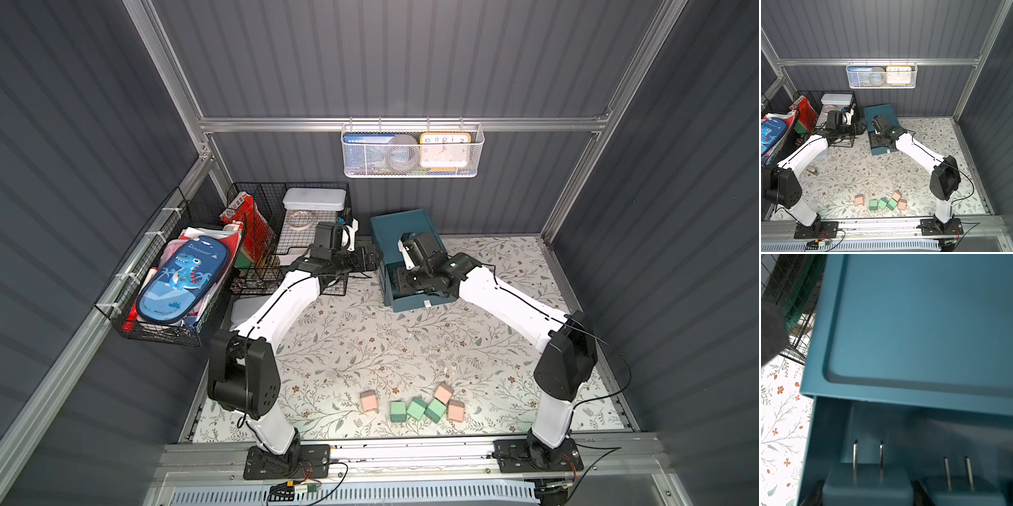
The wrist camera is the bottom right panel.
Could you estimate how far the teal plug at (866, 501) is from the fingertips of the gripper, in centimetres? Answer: 2.5
